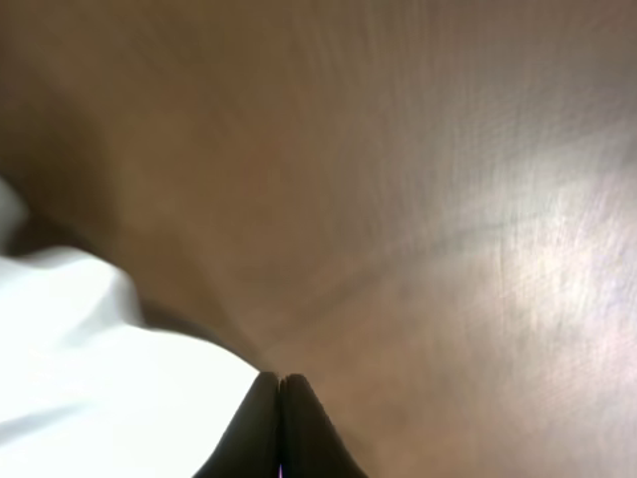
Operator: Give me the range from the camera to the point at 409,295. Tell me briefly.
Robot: The point at 409,295 is at a depth of 16.5 cm.
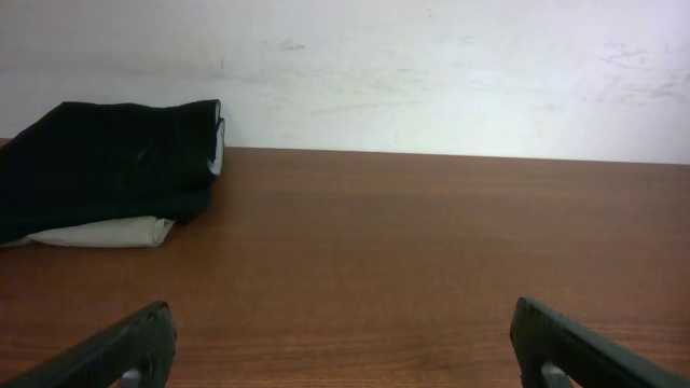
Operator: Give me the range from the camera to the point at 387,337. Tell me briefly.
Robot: The point at 387,337 is at a depth of 29.5 cm.
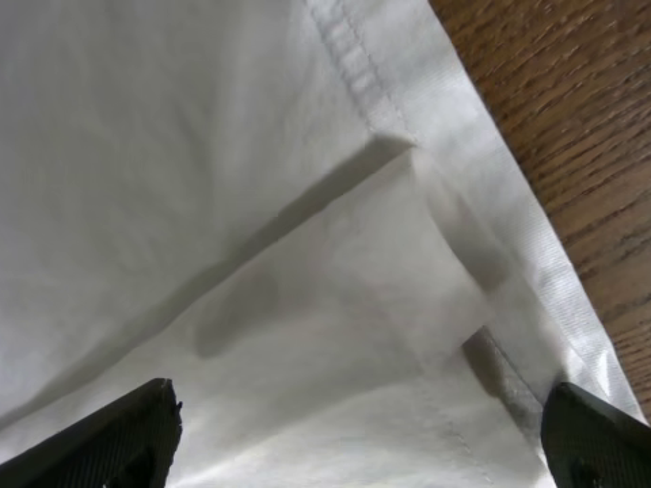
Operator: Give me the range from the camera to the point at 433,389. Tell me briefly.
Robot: The point at 433,389 is at a depth of 10.3 cm.
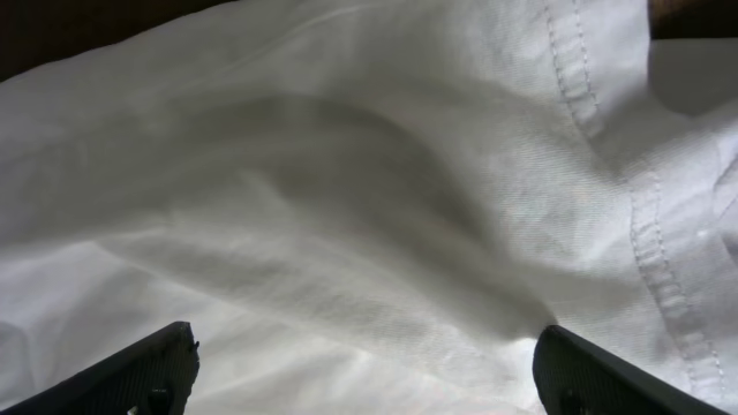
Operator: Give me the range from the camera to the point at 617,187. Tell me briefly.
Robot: The point at 617,187 is at a depth of 10.6 cm.
